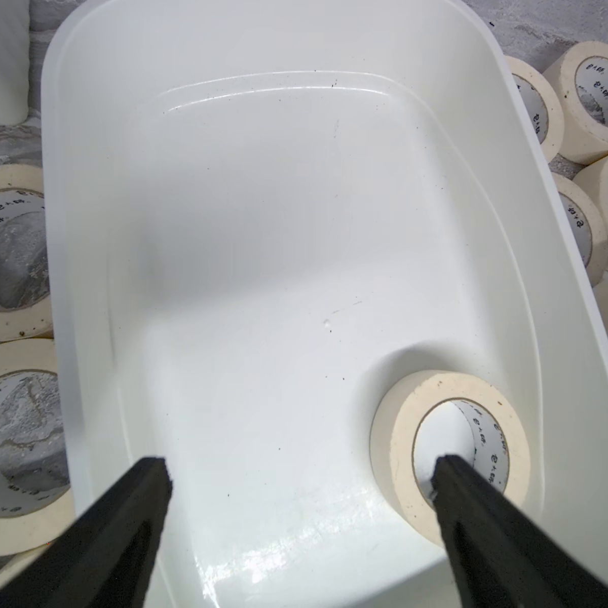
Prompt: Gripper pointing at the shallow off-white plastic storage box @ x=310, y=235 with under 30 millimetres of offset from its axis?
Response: yes

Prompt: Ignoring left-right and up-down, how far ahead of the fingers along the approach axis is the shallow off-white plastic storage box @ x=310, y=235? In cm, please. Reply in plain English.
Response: Ignoring sideways offset, the shallow off-white plastic storage box @ x=310, y=235 is ahead of the fingertips along the gripper's axis by 22.4 centimetres.

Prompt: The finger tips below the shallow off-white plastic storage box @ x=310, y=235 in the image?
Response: Yes.

